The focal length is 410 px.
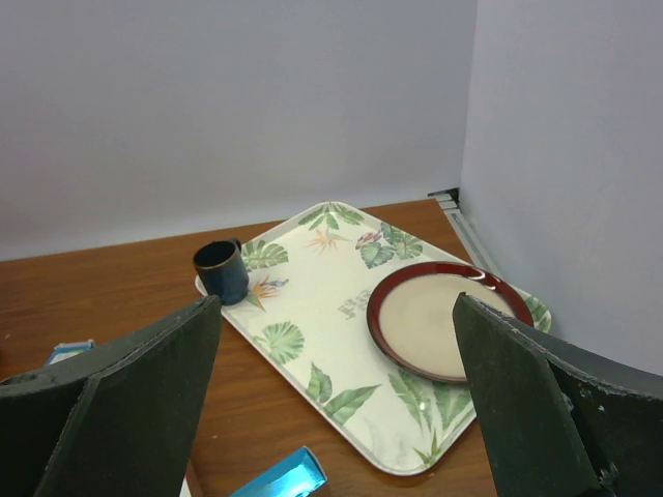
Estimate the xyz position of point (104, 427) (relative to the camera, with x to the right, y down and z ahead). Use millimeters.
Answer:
(-46, 34, 78)

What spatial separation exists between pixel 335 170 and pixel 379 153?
0.09 metres

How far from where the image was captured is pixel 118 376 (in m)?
0.08

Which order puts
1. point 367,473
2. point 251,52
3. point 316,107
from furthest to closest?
1. point 316,107
2. point 251,52
3. point 367,473

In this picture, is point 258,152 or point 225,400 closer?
point 225,400

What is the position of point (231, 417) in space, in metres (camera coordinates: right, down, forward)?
(-0.122, 0.184, 0.457)

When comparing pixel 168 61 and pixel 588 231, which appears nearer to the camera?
pixel 588 231

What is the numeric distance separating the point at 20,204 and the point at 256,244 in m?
0.43

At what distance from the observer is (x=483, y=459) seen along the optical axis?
15.57 inches

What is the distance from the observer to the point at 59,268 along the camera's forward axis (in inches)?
28.27

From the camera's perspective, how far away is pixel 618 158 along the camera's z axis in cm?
37.7

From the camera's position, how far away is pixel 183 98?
647 millimetres

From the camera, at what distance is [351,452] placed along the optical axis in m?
0.41

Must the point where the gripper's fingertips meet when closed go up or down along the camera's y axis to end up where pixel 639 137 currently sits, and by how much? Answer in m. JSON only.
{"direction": "up", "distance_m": 0.120}

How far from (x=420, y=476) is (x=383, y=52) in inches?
23.35

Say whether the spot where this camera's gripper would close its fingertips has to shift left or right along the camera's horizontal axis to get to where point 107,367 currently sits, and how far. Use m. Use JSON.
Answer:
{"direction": "left", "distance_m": 0.046}

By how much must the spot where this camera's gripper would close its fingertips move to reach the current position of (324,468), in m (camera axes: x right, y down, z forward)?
(-0.014, 0.195, 0.254)

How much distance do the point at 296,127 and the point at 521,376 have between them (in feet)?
2.19

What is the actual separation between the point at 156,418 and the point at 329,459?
35.4 centimetres

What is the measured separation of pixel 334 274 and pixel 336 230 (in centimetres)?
11.9

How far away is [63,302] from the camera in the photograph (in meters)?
0.64

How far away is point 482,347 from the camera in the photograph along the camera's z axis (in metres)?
0.12

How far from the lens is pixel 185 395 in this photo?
117 mm

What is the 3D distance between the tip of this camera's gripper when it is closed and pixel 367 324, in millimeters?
366

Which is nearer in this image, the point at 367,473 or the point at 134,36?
the point at 367,473

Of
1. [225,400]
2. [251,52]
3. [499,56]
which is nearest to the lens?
[225,400]

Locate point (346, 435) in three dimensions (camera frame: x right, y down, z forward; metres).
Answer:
(0.007, 0.185, 0.415)
